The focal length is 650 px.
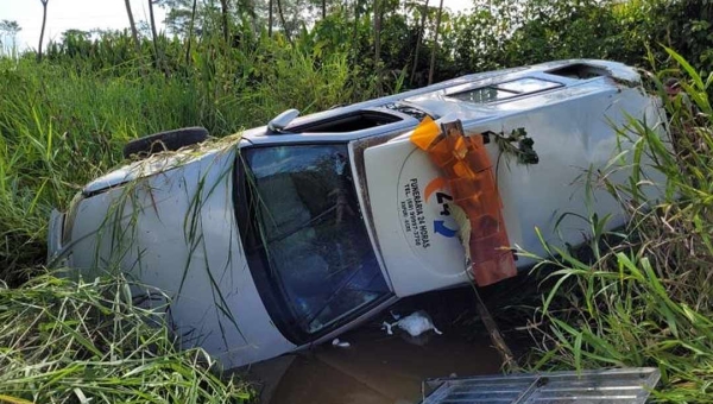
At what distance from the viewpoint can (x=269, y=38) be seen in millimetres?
7293

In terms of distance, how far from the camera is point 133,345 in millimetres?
2703

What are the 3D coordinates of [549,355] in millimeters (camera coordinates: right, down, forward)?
(807, 643, 2713)

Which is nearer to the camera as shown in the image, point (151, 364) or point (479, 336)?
point (151, 364)

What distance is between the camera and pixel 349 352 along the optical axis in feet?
11.3

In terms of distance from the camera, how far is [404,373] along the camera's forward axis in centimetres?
331

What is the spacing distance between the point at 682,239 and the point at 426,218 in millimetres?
1103

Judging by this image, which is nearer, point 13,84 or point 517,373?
point 517,373

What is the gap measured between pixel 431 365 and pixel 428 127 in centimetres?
123

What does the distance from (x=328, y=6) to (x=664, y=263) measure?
22.5ft

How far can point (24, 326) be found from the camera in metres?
2.67

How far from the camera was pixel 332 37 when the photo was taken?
721cm

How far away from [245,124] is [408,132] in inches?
111

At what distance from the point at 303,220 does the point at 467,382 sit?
1.08m

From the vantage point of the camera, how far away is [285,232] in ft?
10.4

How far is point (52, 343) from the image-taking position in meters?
2.56

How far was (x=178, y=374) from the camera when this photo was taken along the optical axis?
249cm

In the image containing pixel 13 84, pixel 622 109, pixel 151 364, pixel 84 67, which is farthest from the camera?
pixel 84 67

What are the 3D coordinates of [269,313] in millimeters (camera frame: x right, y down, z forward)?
(-427, 543, 3174)

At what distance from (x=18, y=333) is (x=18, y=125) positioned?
2.74m

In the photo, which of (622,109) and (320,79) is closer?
(622,109)

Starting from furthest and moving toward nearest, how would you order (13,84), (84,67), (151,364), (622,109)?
(84,67) → (13,84) → (622,109) → (151,364)

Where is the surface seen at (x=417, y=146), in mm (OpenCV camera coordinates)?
(292, -264, 3096)
